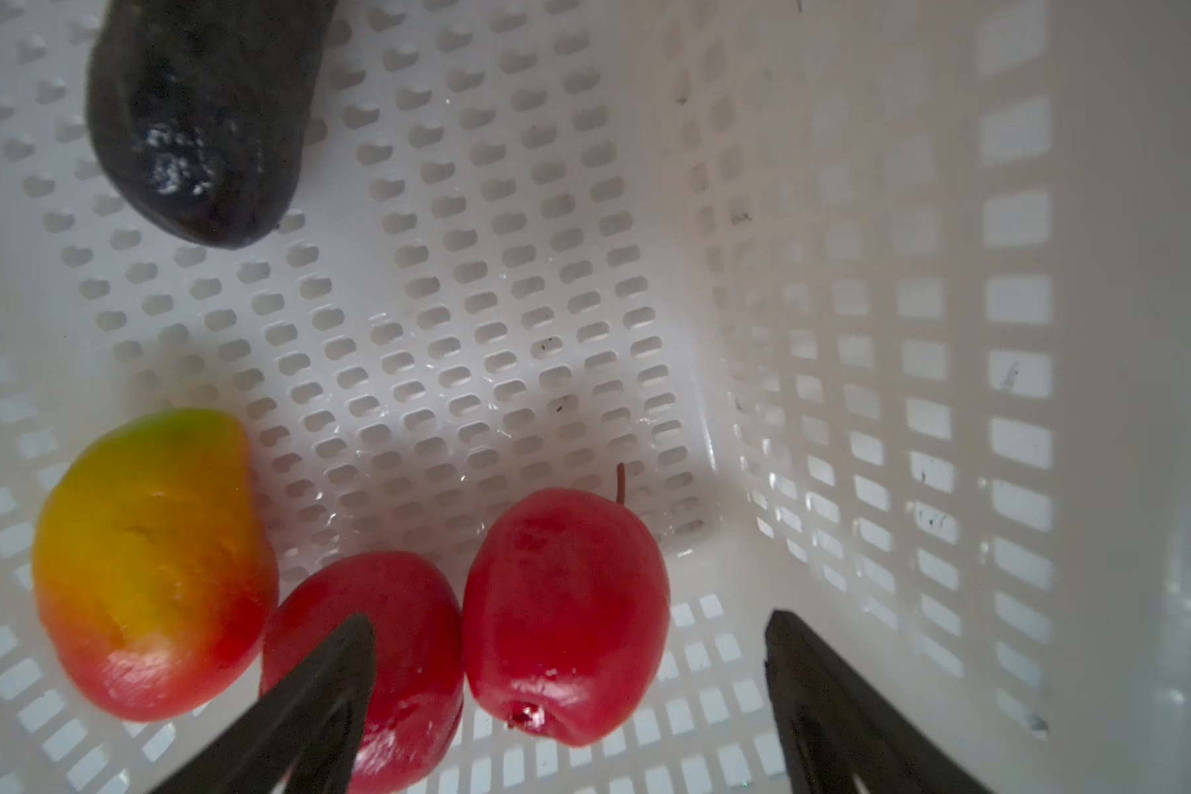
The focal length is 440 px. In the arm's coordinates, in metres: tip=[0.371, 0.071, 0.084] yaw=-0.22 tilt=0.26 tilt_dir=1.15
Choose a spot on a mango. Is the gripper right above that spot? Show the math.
Mango: pixel (152, 564)
Going straight down, the gripper lands at: (563, 587)
Offset right in the image ≈ -0.105 m
Offset up in the image ≈ 0.003 m
Image right, in the arm's axes = (cos(yaw), sin(yaw)) = (cos(-0.22), sin(-0.22)) = (0.976, -0.218)
Image up, in the arm's axes = (-sin(yaw), cos(yaw)) = (0.218, 0.976)
Move = offset right × image right + offset up × image up = -0.105 × (0.976, -0.218) + 0.003 × (0.218, 0.976) = (-0.102, 0.026) m
Goal = tip + move = (0.371, 0.071) + (-0.102, 0.026) = (0.269, 0.097) m
Distance to move = √((-0.102)² + 0.026²) = 0.105 m
Lined up (within 0.02 m)? 0.105 ≥ 0.02, so no
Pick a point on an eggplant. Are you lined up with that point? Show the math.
Eggplant: pixel (200, 70)
Going straight down, the gripper lands at: (563, 587)
Offset right in the image ≈ -0.075 m
Offset up in the image ≈ 0.109 m
Image right, in the arm's axes = (cos(yaw), sin(yaw)) = (cos(-0.22), sin(-0.22)) = (0.976, -0.218)
Image up, in the arm's axes = (-sin(yaw), cos(yaw)) = (0.218, 0.976)
Move = offset right × image right + offset up × image up = -0.075 × (0.976, -0.218) + 0.109 × (0.218, 0.976) = (-0.049, 0.123) m
Goal = tip + move = (0.371, 0.071) + (-0.049, 0.123) = (0.322, 0.194) m
Distance to move = √((-0.049)² + 0.123²) = 0.132 m
Lined up (within 0.02 m)? 0.132 ≥ 0.02, so no
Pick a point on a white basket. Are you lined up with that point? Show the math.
White basket: pixel (509, 257)
Going straight down, the gripper lands at: (563, 587)
Offset right in the image ≈ -0.014 m
Offset up in the image ≈ 0.077 m
Image right, in the arm's axes = (cos(yaw), sin(yaw)) = (cos(-0.22), sin(-0.22)) = (0.976, -0.218)
Image up, in the arm's axes = (-sin(yaw), cos(yaw)) = (0.218, 0.976)
Move = offset right × image right + offset up × image up = -0.014 × (0.976, -0.218) + 0.077 × (0.218, 0.976) = (0.003, 0.078) m
Goal = tip + move = (0.371, 0.071) + (0.003, 0.078) = (0.374, 0.149) m
Distance to move = √(0.003² + 0.078²) = 0.078 m
Lined up (within 0.02 m)? 0.078 ≥ 0.02, so no
